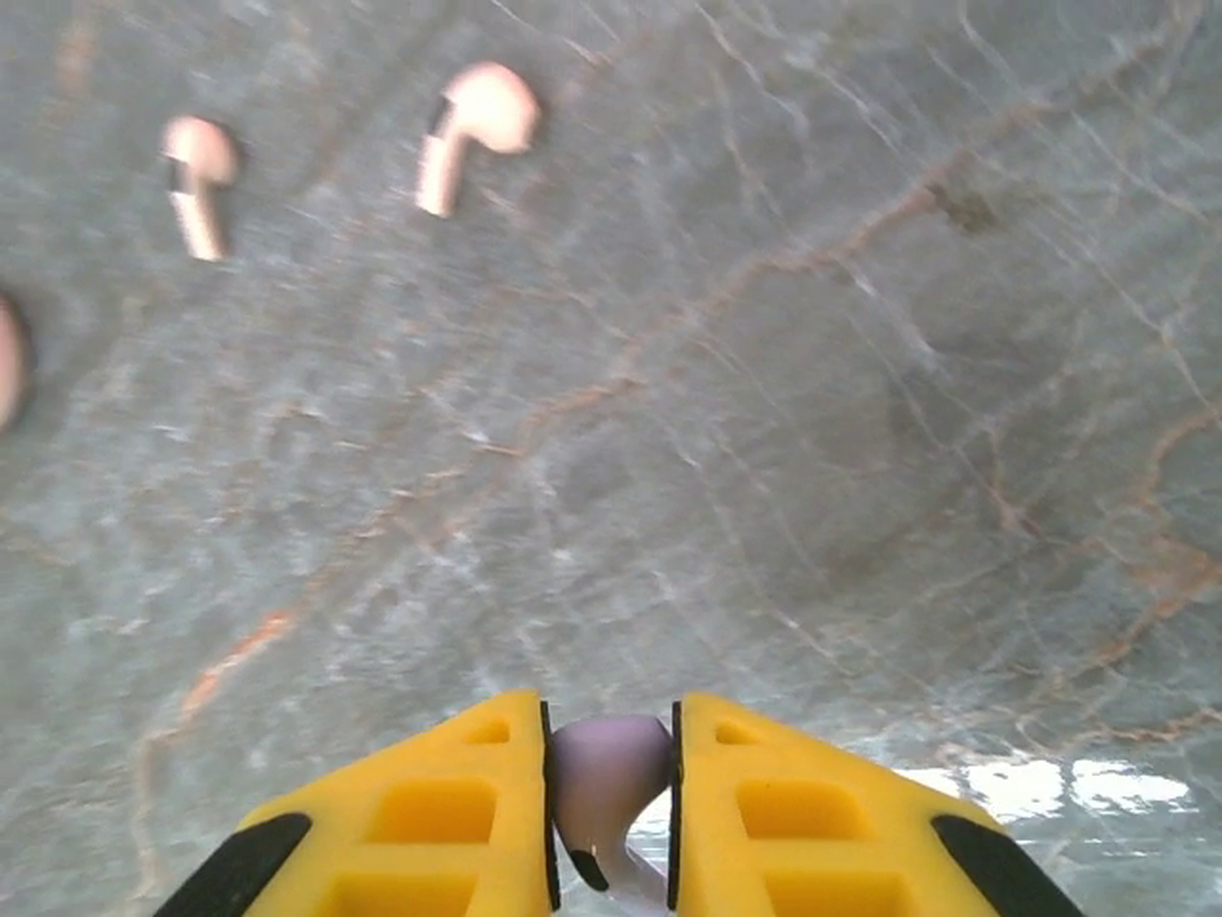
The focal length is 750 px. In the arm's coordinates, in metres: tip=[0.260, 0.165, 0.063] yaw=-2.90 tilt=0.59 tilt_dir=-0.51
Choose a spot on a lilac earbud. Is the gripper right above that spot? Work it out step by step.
Lilac earbud: at (608, 759)
Going straight down, the gripper lands at: (621, 733)
Gap right in the picture ≈ 0.002 m
Gap up in the picture ≈ 0.000 m
Picture right, in the arm's axes = (cos(yaw), sin(yaw)) = (cos(-2.90), sin(-2.90)) = (-0.971, -0.239)
Picture up, in the arm's axes = (-sin(yaw), cos(yaw)) = (0.239, -0.971)
Move = gap right × picture right + gap up × picture up = 0.002 × (-0.971, -0.239) + 0.000 × (0.239, -0.971) = (-0.002, 0.000) m
New position = tip + move = (0.260, 0.165) + (-0.002, 0.000) = (0.258, 0.165) m
Distance to move = √((-0.002)² + 0.000²) = 0.002 m
Lined up (within 0.02 m)? 0.002 < 0.02, so yes
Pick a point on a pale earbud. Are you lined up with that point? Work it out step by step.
Pale earbud: at (489, 106)
Going straight down, the gripper lands at: (621, 733)
Gap right in the picture ≈ -0.046 m
Gap up in the picture ≈ 0.098 m
Picture right, in the arm's axes = (cos(yaw), sin(yaw)) = (cos(-2.90), sin(-2.90)) = (-0.971, -0.239)
Picture up, in the arm's axes = (-sin(yaw), cos(yaw)) = (0.239, -0.971)
Move = gap right × picture right + gap up × picture up = -0.046 × (-0.971, -0.239) + 0.098 × (0.239, -0.971) = (0.068, -0.084) m
New position = tip + move = (0.260, 0.165) + (0.068, -0.084) = (0.328, 0.081) m
Distance to move = √(0.068² + (-0.084)²) = 0.108 m
Lined up (within 0.02 m)? 0.108 ≥ 0.02, so no
